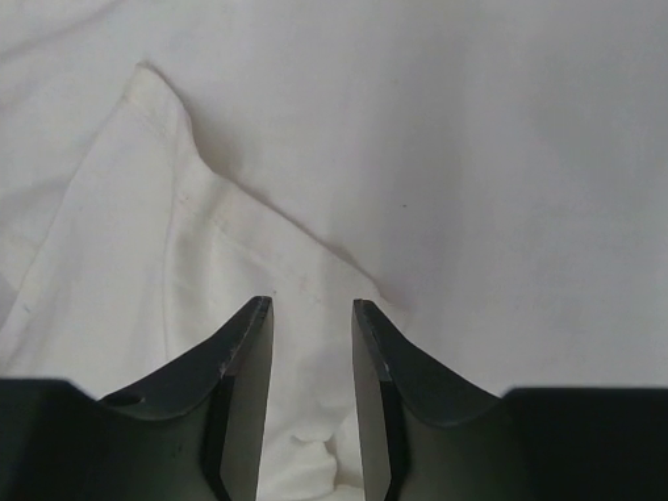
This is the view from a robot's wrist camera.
camera depth of the spot at (286, 437):
21 centimetres
lens-to-spot at (307, 207) distance:
20 centimetres
spatial distance the spot at (307, 207) to the spot at (539, 284):
9 centimetres
depth to the spot at (158, 159):
22 centimetres
dist the spot at (19, 330) to the spot at (286, 437):
16 centimetres
